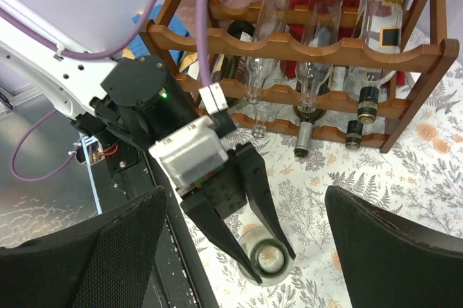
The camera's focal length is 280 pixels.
If this photo were printed as a transparency, would the wine bottle at x=353, y=139 appear on the right or left when viewed face-down?
Left.

Would the wine bottle at x=353, y=139 be cut away before the middle if you cropped the photo bit by bit from its right side?
Yes.

